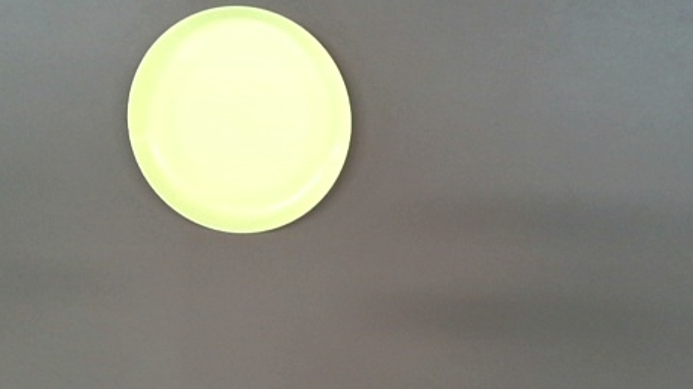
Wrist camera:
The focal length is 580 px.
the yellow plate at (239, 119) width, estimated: 18.8 cm
